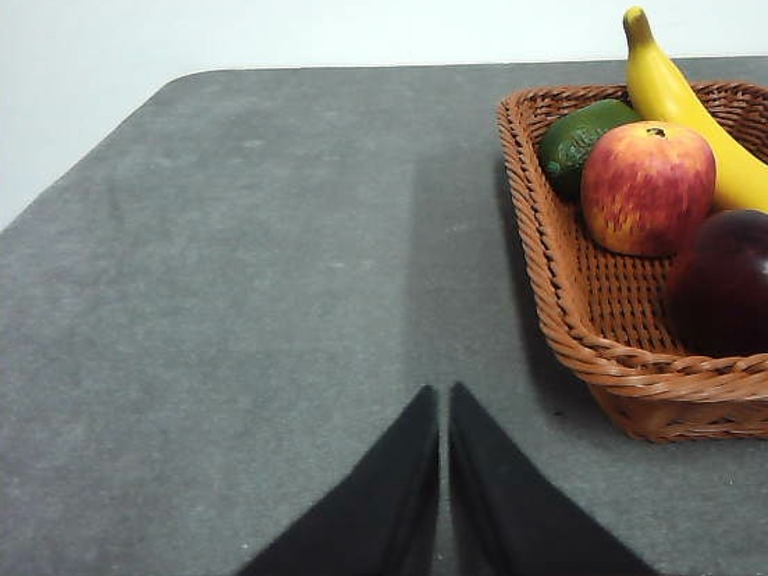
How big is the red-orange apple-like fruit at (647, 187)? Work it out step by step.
Actual size ≈ 7.1 cm
Edges: (642, 254), (653, 121)
Apparent size = sqrt((653 - 642)^2 + (254 - 121)^2) = 133 px
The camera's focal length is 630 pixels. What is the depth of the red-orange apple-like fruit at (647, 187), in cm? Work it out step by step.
Depth = focal length * actual size / apparent size = 630 * 7.1 / 133 = 33.6 cm
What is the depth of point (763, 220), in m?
0.264
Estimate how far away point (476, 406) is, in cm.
11.0
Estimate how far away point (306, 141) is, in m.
0.533
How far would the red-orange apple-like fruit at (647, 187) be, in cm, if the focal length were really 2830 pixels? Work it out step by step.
Depth = focal length * actual size / apparent size = 2830 * 7.1 / 133 = 151.1 cm
